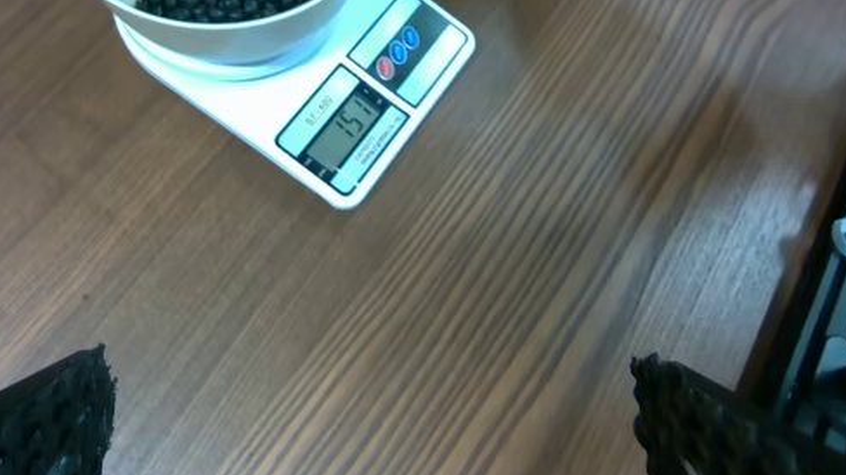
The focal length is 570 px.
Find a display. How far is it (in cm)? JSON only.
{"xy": [340, 137], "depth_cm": 33.7}
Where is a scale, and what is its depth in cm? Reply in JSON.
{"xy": [328, 106], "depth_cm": 34.0}
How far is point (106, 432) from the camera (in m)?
0.10
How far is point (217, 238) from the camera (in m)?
0.33
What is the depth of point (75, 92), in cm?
34.6
